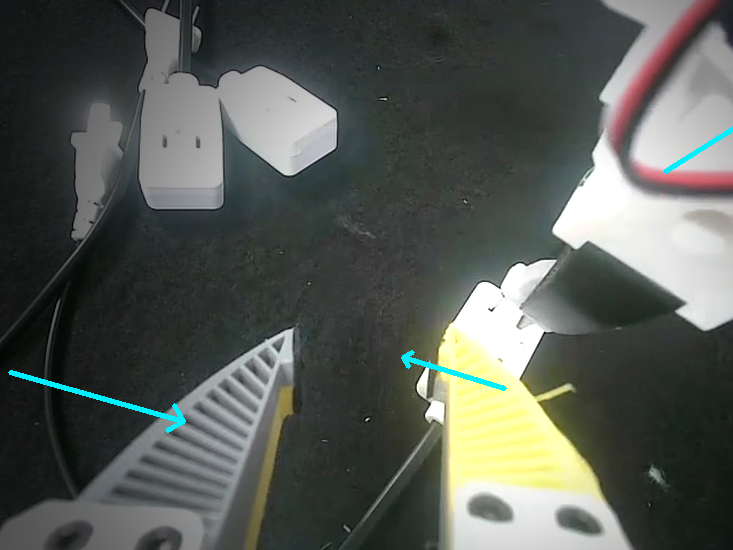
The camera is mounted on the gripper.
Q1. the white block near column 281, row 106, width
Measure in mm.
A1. 36 mm.

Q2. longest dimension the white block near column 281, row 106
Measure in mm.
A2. 59 mm.

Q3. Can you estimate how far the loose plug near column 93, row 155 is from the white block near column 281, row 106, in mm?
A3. 77 mm.

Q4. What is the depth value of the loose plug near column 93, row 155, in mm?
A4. 202 mm.

